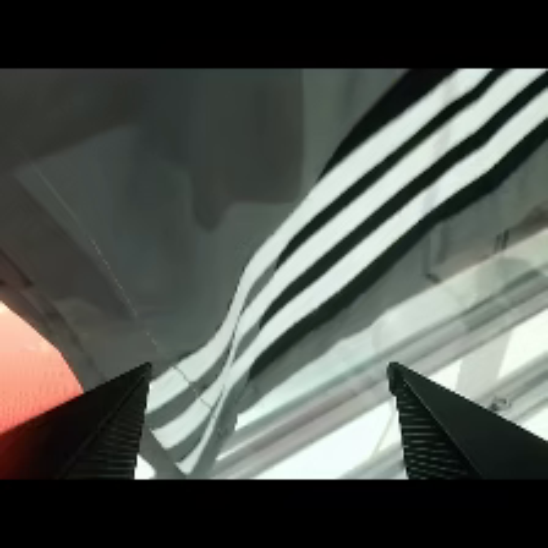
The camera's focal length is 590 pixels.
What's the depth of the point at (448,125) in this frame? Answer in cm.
24.0 cm
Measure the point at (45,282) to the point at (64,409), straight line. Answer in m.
0.111 m
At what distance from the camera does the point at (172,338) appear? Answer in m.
0.234 m
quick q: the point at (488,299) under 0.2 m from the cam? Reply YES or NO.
NO
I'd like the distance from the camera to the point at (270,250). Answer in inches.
9.1 in
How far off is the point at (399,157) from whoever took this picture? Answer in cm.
23.7 cm
